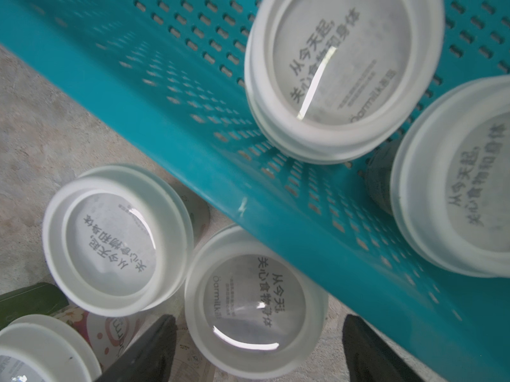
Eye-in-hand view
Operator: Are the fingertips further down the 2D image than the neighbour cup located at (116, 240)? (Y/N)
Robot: Y
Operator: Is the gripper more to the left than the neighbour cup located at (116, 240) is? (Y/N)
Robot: N
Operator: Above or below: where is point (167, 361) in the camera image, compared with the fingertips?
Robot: below
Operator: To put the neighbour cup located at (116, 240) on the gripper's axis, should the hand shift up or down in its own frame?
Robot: up
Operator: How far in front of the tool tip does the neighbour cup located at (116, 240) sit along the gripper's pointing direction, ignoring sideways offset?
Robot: 2.7 centimetres
